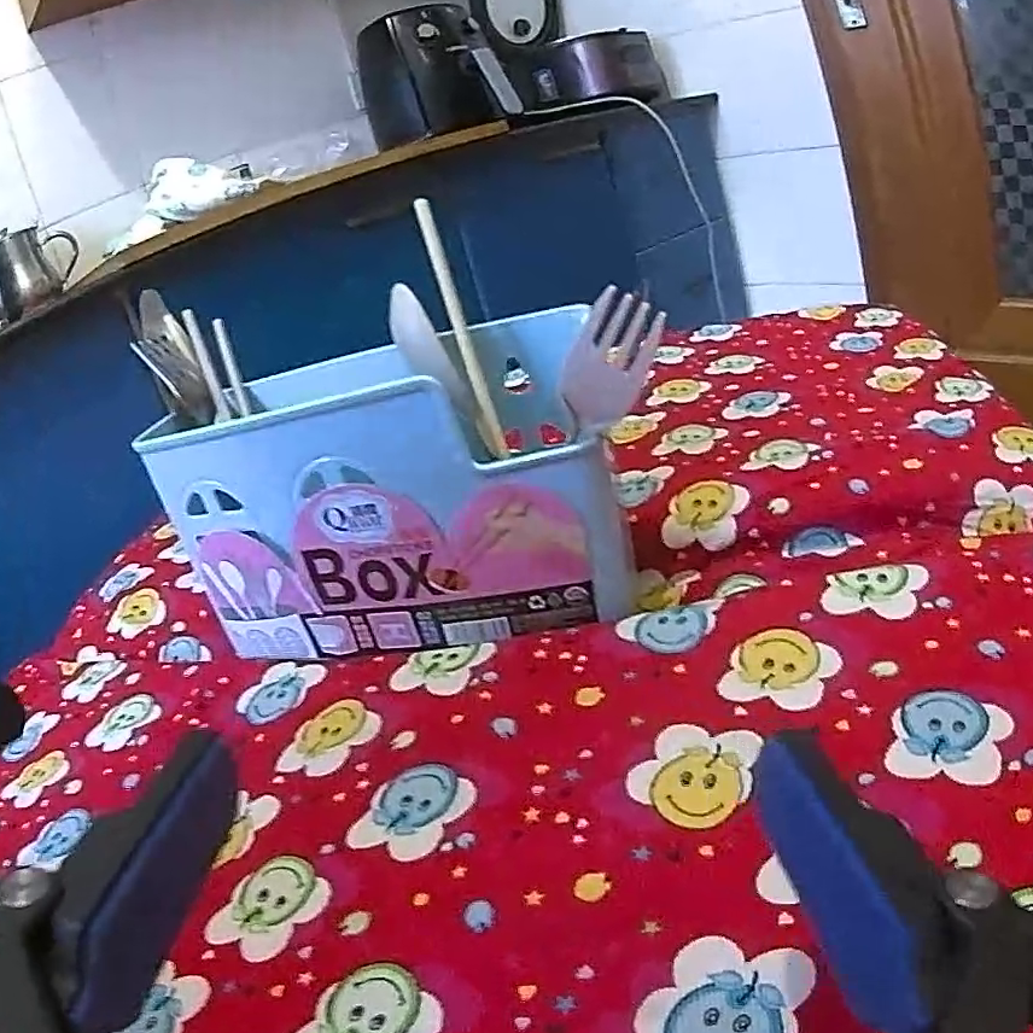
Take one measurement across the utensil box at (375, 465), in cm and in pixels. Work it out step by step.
Actual size ≈ 12.6 cm
Opposite edges: (355, 353), (410, 649)
Apparent size = √((410 - 355)² + (649 - 353)²) = 301 px
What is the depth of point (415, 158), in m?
0.88
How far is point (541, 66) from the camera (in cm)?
126.3
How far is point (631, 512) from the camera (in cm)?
33.2
